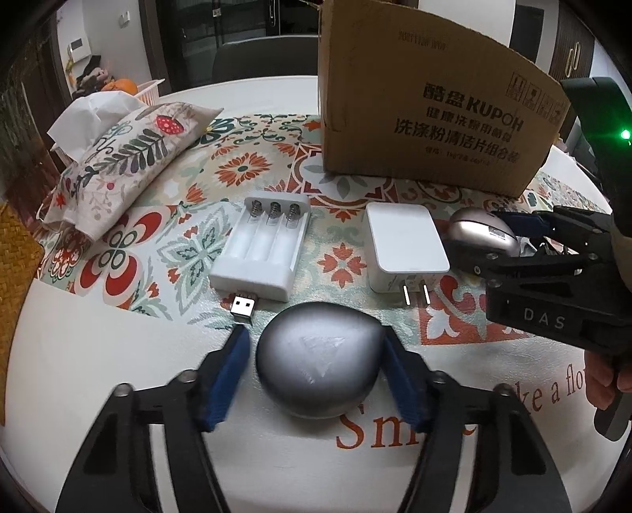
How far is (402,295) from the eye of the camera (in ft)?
0.441

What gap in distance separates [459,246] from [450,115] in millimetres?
99

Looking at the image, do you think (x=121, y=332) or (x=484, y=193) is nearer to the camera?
(x=121, y=332)

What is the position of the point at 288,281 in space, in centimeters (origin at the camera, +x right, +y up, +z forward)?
(-1.3, -0.7, 12.7)

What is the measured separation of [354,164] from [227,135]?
0.566 feet

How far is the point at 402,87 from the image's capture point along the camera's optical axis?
120 millimetres

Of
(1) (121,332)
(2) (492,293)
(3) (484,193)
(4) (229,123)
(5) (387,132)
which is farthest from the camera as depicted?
(4) (229,123)

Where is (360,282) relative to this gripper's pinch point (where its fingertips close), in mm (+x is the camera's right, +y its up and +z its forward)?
(28, 26, 10)

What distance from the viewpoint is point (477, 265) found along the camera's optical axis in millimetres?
112

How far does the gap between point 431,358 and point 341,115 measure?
165mm

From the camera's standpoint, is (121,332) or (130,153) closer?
(121,332)

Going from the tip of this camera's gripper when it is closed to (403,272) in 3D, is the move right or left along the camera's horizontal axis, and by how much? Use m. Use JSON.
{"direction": "right", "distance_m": 0.046}

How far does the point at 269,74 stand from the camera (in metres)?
0.476

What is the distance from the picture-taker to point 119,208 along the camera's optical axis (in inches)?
6.01

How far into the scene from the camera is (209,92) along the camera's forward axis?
39.9cm

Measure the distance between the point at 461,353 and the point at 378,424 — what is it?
2.44 inches

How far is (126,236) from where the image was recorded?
0.535ft

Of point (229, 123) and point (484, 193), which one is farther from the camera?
point (229, 123)

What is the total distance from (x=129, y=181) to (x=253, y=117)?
0.193m

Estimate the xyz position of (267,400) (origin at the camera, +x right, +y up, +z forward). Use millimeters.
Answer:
(-22, -64, 104)

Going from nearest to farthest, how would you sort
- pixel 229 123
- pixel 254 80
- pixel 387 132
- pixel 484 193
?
1. pixel 387 132
2. pixel 484 193
3. pixel 229 123
4. pixel 254 80

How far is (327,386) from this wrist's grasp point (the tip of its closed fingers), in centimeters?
4.5

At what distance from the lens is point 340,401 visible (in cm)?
8.7

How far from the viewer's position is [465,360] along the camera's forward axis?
112 millimetres

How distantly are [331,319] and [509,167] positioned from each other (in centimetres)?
22.4

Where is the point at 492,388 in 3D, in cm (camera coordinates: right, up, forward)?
(10.5, -7.1, 10.1)

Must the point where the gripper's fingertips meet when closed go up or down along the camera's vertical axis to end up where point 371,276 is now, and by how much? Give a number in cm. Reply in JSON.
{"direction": "up", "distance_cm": 3.0}
